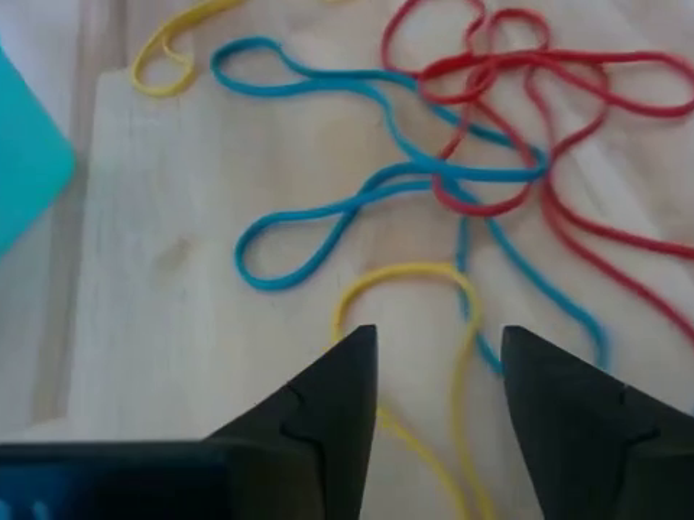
1. I want to know the distance between the gripper fingertips and the mint-green bin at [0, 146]. Use cm.
15.2 cm
